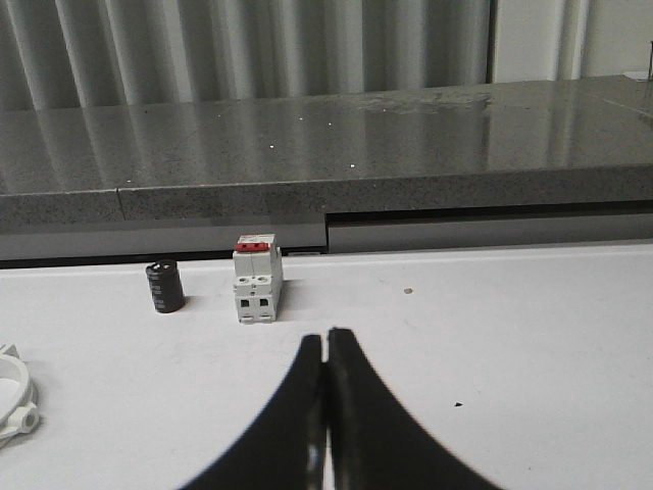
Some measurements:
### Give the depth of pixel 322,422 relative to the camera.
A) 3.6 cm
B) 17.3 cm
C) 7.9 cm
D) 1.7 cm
C) 7.9 cm

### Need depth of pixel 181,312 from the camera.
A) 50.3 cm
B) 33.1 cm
A) 50.3 cm

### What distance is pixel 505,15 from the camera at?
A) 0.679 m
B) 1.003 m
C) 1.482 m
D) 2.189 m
B) 1.003 m

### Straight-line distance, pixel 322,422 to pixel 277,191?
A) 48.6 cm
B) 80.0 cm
A) 48.6 cm

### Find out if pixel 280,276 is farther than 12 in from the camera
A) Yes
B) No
A) Yes

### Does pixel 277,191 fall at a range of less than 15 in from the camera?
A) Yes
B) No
B) No

